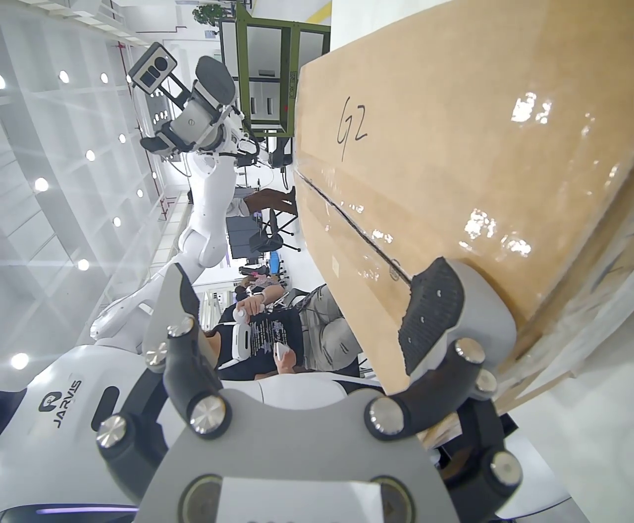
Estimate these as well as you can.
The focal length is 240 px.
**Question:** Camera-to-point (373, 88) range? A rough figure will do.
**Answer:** Roughly 5 in from the viewpoint.

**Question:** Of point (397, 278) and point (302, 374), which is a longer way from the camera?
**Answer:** Point (302, 374) is the farther one.

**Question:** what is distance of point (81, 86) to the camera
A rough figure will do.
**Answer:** It's roughly 165 in from the lens.

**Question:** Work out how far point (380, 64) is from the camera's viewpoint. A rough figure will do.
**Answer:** The camera is 5 in from point (380, 64).

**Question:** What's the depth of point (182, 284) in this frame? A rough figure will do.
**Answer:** Roughly 4 in.

